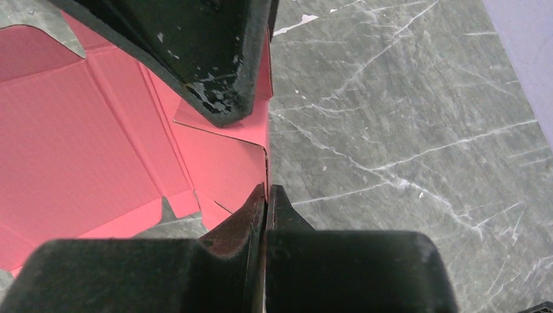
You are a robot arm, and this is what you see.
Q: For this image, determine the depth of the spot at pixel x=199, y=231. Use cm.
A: It's 28.3 cm away.
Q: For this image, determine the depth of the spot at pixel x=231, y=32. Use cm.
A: It's 6.5 cm away.
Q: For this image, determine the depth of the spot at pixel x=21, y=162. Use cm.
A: It's 14.8 cm away.
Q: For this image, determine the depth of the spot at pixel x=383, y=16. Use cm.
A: It's 36.9 cm away.
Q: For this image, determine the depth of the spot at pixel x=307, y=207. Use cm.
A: It's 31.7 cm away.
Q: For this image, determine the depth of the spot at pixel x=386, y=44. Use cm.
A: It's 36.7 cm away.
